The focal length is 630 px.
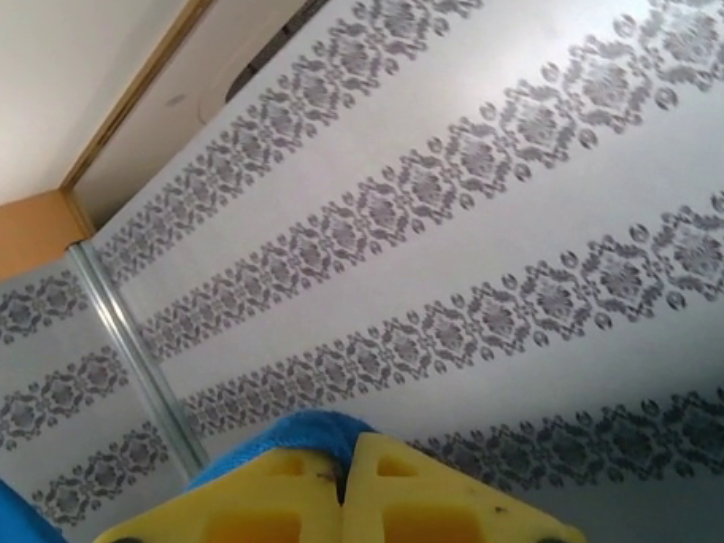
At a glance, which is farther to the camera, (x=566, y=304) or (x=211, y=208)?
(x=211, y=208)

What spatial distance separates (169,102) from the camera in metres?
3.256

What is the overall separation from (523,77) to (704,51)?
12.2 cm

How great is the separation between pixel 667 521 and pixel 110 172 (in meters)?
3.662

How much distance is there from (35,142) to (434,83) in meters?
2.870

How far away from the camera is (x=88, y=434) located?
91.7cm

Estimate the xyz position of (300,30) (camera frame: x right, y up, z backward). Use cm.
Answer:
(-5.8, 22.9, -57.8)

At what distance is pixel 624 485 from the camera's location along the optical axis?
0.553m

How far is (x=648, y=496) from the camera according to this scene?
543 mm

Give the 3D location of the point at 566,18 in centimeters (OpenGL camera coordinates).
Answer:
(14.4, 17.9, -43.3)

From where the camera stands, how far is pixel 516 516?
7.0cm

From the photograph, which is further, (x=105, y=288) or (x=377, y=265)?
(x=105, y=288)

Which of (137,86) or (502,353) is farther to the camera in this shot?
(137,86)

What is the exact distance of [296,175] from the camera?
65.4 centimetres

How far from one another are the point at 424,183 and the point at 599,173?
154 millimetres

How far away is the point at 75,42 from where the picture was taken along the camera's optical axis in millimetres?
2280

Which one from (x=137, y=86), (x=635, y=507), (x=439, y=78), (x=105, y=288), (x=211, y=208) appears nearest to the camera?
(x=439, y=78)

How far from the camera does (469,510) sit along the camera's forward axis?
0.237 feet

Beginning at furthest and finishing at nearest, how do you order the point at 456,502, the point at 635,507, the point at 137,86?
1. the point at 137,86
2. the point at 635,507
3. the point at 456,502

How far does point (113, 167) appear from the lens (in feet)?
11.819

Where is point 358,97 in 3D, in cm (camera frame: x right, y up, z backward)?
(-0.4, 16.1, -56.8)

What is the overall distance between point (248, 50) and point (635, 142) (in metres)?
3.059

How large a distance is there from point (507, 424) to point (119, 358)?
2.083 ft
